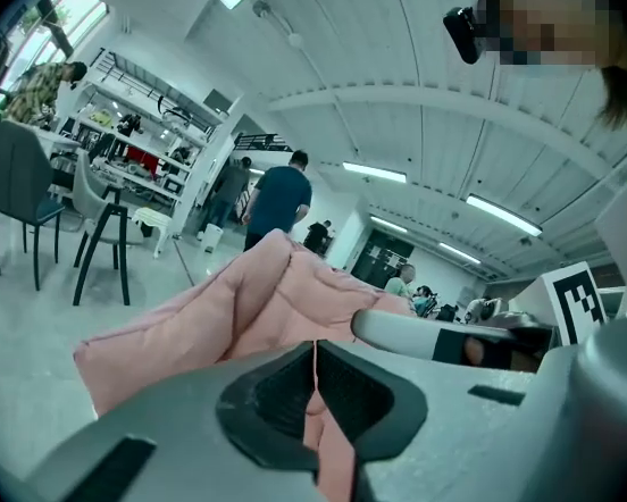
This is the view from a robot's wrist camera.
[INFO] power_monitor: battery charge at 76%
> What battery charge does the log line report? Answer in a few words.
76%
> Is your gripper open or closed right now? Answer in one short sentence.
The gripper is closed, with its jaws together at the tips.
> How far from the camera would you say the point at (281, 125) is (meters)? Format: JSON
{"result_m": 3.09}
> how far is the spot located at (253, 296) from the point at (206, 156) in real life
Answer in meters. Format: JSON
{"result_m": 2.83}
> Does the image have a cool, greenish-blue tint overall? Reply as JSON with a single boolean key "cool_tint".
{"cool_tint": true}
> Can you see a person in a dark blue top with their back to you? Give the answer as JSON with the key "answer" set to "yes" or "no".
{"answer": "yes"}
